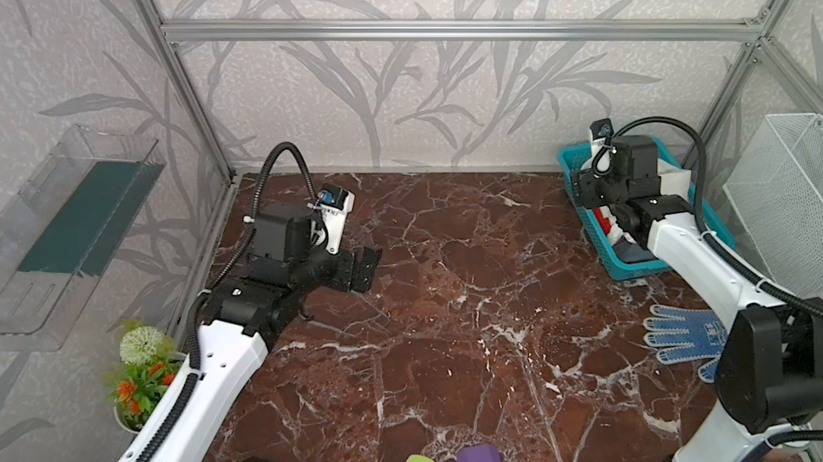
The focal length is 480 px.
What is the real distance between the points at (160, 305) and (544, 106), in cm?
95.1
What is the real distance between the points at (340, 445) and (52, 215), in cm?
57.8
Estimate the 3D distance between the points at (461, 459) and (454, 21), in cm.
82.0
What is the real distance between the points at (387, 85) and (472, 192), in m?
0.329
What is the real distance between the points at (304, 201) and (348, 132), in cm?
20.2
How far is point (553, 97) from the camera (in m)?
1.136
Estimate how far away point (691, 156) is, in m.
1.236
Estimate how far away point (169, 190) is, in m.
1.044
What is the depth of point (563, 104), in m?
1.146
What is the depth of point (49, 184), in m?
0.715
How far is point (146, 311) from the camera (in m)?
0.946
